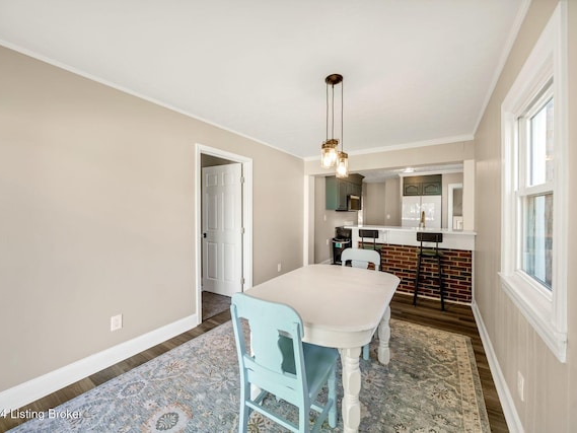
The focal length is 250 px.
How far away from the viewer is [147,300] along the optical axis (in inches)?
92.3

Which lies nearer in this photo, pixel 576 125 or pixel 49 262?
pixel 576 125

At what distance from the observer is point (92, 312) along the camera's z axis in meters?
1.98

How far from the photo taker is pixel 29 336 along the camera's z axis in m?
1.70

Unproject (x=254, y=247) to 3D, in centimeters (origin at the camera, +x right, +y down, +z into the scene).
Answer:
(-49, 45, 355)

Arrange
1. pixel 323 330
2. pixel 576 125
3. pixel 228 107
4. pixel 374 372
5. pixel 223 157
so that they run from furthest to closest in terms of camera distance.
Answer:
pixel 223 157 → pixel 228 107 → pixel 374 372 → pixel 323 330 → pixel 576 125

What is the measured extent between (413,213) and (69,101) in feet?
21.9

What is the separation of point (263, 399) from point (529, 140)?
7.78 ft

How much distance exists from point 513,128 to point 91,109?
3.08 meters

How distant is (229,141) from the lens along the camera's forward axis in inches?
124

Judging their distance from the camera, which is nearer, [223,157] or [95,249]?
[95,249]

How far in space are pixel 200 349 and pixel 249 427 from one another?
1.01 m

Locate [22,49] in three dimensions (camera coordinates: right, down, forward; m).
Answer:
(-1.74, -1.10, 1.65)

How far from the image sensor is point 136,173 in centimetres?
223

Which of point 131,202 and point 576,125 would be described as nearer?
point 576,125

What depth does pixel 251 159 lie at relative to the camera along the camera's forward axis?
3.49 m

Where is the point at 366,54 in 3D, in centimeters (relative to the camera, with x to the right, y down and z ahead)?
(52, -109, 163)

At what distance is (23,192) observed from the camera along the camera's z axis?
167 cm

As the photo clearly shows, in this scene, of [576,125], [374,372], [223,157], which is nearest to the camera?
[576,125]

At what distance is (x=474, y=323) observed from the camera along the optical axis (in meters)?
2.75

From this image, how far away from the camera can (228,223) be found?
360 cm

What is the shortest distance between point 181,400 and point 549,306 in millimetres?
2171

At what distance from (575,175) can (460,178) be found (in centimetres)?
596
